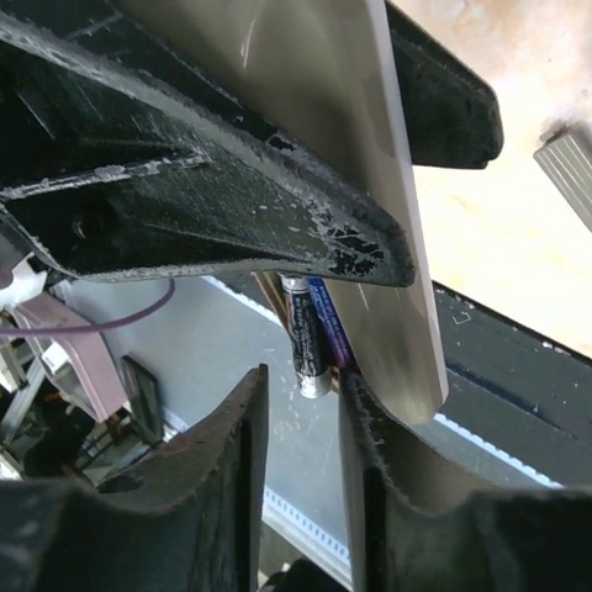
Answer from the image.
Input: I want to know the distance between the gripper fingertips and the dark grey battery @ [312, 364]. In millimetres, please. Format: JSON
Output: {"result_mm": 6}
